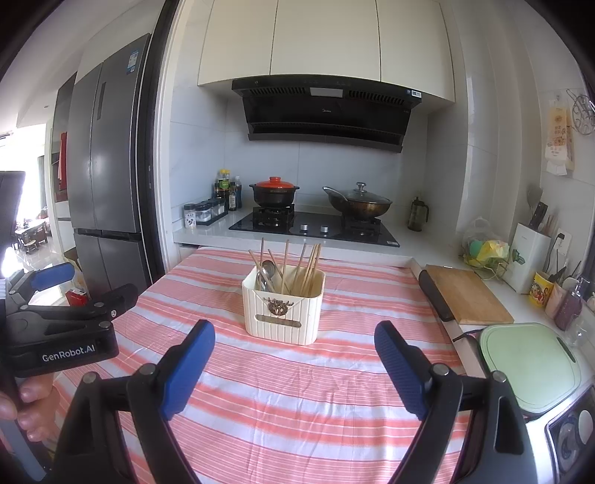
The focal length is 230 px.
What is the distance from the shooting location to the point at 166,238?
0.90 metres

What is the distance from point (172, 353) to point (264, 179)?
4.552ft

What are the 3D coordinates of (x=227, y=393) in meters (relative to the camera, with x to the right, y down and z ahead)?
(-0.117, 0.239, 0.339)

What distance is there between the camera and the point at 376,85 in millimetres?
752

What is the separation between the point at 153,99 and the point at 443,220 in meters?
1.42

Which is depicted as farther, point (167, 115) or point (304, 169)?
point (304, 169)

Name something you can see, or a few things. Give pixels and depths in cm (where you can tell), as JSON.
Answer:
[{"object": "wooden cutting board", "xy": [468, 294], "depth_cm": 52.0}, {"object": "cream ribbed utensil holder", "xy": [283, 311], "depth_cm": 43.7}, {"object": "pale green board", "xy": [528, 365]}, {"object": "stove", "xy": [316, 227], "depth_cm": 108.0}]

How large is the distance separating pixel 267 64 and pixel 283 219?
0.78 m

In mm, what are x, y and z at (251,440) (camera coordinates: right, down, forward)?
(-64, 277, 259)

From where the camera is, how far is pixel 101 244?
3.259ft

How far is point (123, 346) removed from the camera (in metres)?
0.38

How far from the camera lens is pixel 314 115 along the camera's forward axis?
1.03m

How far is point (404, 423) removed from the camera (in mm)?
279

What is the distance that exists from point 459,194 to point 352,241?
0.55 meters

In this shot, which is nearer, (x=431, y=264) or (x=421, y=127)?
(x=431, y=264)

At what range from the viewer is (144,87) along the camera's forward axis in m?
0.61

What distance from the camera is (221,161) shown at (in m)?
1.30

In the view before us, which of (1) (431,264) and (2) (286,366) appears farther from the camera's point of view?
(1) (431,264)
